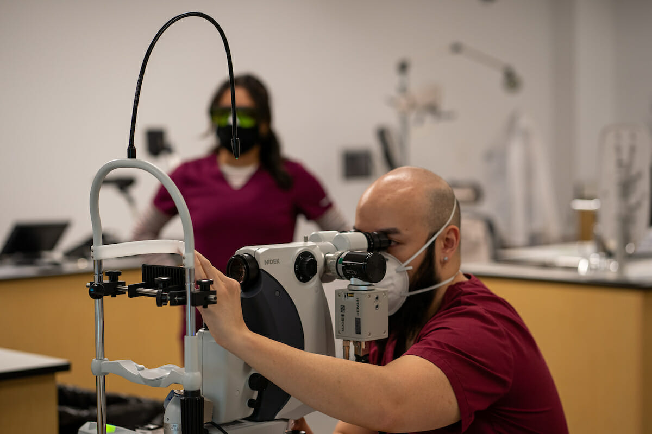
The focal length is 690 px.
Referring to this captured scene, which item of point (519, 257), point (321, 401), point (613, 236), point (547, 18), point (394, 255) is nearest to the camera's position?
point (321, 401)

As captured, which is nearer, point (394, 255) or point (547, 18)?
point (394, 255)

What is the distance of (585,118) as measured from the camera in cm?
671

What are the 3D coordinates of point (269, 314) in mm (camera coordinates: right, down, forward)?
(-82, 142, 1009)

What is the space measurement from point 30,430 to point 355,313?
1.15 metres

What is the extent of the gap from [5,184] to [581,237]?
4277 mm

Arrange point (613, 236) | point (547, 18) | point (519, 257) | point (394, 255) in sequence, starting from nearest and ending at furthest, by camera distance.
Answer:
point (394, 255), point (613, 236), point (519, 257), point (547, 18)

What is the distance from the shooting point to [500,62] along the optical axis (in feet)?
20.7

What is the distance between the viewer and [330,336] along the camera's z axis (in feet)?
3.66

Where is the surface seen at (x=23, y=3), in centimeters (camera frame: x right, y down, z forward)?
(-158, -112, 362)

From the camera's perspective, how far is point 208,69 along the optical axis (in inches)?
174

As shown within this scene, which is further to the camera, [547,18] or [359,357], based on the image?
[547,18]

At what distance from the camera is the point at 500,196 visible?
6.05 metres

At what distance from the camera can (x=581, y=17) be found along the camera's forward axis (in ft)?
21.7

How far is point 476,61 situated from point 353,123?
1.60 m

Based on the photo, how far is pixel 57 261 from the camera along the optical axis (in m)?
3.13

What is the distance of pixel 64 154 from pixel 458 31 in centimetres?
362

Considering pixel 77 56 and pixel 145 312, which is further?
pixel 77 56

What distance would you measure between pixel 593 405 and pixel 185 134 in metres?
2.77

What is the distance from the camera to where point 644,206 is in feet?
8.89

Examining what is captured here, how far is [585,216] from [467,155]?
1092mm

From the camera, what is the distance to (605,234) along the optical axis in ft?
9.16

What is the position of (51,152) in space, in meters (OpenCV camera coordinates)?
(-1.47, -0.35, 3.72)
